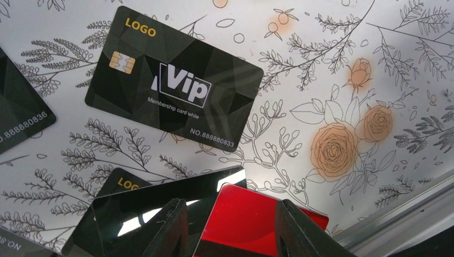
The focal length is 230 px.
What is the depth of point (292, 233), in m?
0.069
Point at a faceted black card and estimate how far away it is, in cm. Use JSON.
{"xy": [125, 210], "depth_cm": 12.6}
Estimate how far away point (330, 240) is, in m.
0.060
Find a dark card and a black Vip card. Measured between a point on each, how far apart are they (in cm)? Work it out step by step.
Dark card: at (122, 181), depth ≈ 12.4 cm
Black Vip card: at (171, 83), depth ≈ 12.6 cm
Gap in the image plane ≈ 5.9 cm
Depth gap = 12.6 − 12.4 = 0.2 cm
Straight-line distance = √(gap in the image plane² + depth gap²) = √(5.9² + 0.2²) = 5.9 cm
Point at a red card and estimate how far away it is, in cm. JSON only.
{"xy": [239, 232], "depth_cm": 14.4}
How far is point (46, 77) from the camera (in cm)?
11.1
